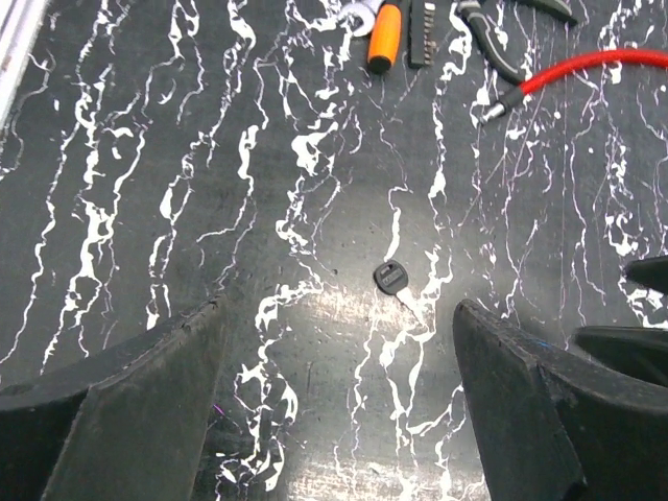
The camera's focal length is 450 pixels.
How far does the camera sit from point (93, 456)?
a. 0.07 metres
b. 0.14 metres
a
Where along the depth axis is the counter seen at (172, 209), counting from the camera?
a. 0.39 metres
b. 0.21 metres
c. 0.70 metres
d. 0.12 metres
a
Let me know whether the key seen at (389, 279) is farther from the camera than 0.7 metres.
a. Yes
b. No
b
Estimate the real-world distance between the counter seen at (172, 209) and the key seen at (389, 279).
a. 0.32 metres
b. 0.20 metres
b
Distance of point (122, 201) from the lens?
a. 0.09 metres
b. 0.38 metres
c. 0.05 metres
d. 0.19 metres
b
